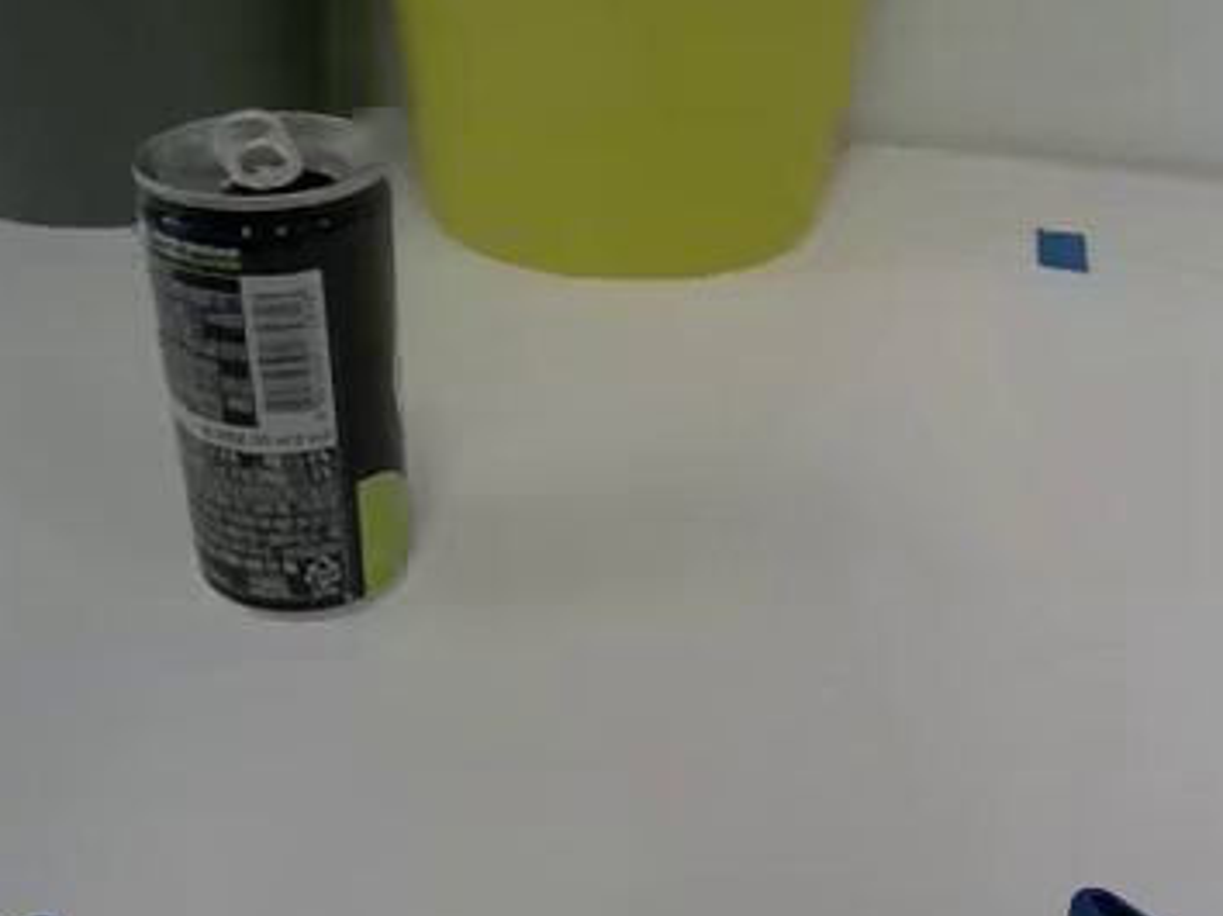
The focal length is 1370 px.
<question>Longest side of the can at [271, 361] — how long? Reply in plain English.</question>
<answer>In real life, the can at [271, 361] is about 4.4 inches long.</answer>
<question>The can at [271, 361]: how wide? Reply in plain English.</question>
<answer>In reality, the can at [271, 361] is 1.9 inches wide.</answer>
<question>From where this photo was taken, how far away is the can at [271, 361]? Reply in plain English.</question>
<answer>From the look of it, the can at [271, 361] is 10.9 inches from the camera.</answer>
